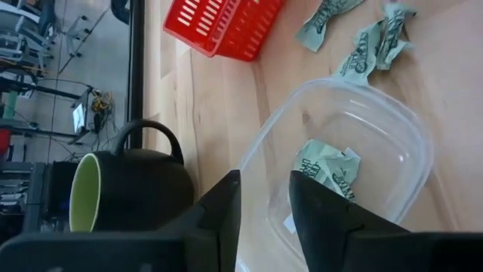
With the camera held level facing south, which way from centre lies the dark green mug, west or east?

east

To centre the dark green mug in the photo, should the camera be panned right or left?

left

